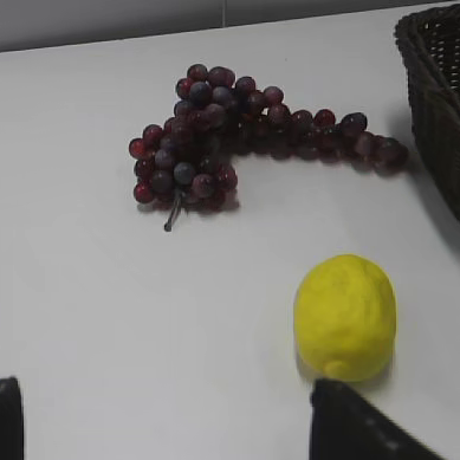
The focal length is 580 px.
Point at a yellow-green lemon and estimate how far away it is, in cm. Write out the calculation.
Location: (344, 317)
Edges: (293, 319), (396, 319)
Size in pixels = 396 - 293 = 103 px
Real size ≈ 5.9 cm
Distance from the camera = focal length * real size / size in pixels = 580 * 5.9 / 103 = 33.2 cm
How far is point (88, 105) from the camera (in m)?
0.563
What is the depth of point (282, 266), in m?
0.432
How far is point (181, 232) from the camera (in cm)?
45.6
